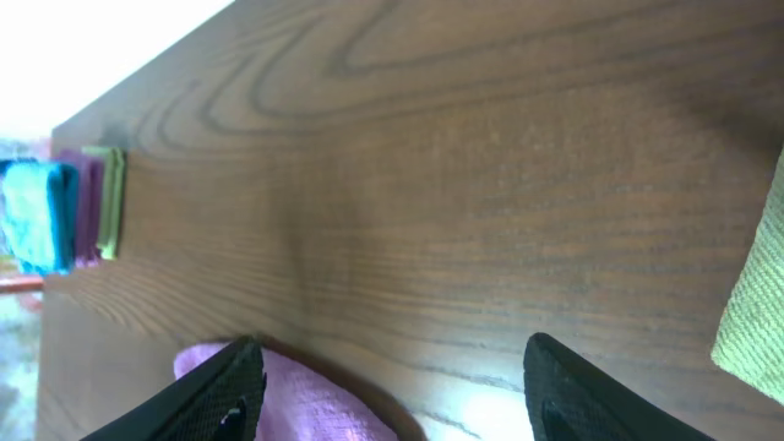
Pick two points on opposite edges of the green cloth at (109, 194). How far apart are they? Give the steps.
Physical span ≈ 14.0 cm
Endpoints: (102, 147), (117, 247)
Span in pixels = sqrt((117 - 102)^2 + (247 - 147)^2) = 101 px
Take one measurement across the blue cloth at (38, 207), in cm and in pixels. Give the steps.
Physical span ≈ 14.7 cm
Endpoints: (37, 273), (40, 163)
Span in pixels = sqrt((40 - 37)^2 + (273 - 163)^2) = 110 px
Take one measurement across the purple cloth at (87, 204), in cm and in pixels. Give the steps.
Physical span ≈ 15.3 cm
Endpoints: (77, 152), (98, 261)
Span in pixels = sqrt((98 - 77)^2 + (261 - 152)^2) = 111 px
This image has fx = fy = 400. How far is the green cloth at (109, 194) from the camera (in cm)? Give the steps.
Distance = focal length * physical span / span in pixels = 400 * 14.0 / 101 = 55.4 cm
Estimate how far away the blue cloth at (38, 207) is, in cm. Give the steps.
Distance = focal length * physical span / span in pixels = 400 * 14.7 / 110 = 53.5 cm
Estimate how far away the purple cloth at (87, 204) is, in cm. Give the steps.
Distance = focal length * physical span / span in pixels = 400 * 15.3 / 111 = 55.1 cm
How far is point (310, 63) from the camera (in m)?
0.301
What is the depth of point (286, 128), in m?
0.317
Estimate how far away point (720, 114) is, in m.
0.147
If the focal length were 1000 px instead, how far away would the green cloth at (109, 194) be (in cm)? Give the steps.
Distance = focal length * physical span / span in pixels = 1000 * 14.0 / 101 = 138.6 cm
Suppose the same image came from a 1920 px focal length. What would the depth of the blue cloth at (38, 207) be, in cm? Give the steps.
Distance = focal length * physical span / span in pixels = 1920 * 14.7 / 110 = 256.6 cm
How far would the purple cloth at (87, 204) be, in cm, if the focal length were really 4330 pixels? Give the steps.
Distance = focal length * physical span / span in pixels = 4330 * 15.3 / 111 = 596.8 cm
